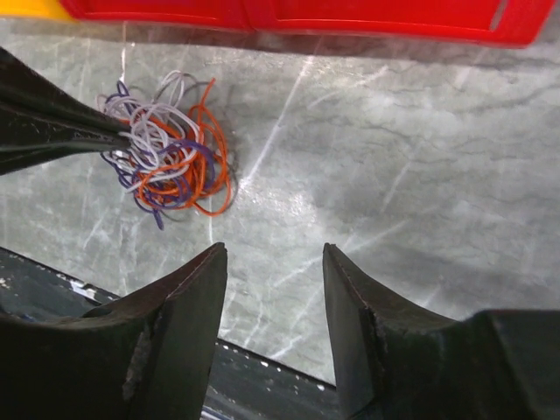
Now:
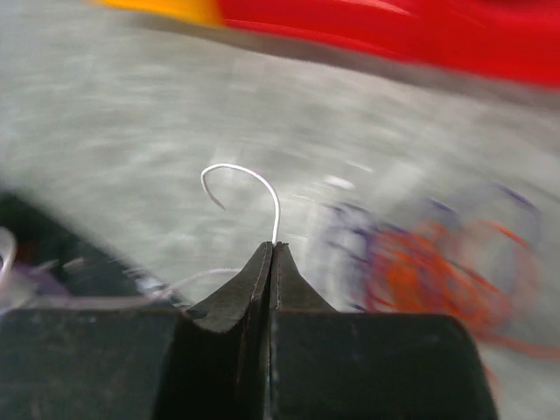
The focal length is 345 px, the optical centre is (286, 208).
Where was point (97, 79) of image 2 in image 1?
out of view
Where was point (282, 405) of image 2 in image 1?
on the gripper
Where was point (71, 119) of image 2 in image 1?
out of view
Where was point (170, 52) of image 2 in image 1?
[47, 54]
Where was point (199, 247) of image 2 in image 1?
[113, 240]
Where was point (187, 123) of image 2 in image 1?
hidden
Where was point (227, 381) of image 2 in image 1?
on the gripper
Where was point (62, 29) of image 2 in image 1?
out of view
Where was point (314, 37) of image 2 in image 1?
[156, 16]
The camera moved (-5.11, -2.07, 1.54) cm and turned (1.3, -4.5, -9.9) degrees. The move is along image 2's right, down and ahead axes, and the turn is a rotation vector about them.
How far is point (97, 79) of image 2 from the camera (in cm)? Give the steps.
Match in image 1: out of view, so can't triangulate
Depth by eye: about 30.3 cm
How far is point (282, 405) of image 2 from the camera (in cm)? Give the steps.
Match in image 1: it moves with the camera, so can't triangulate
Depth by eye: about 2.8 cm
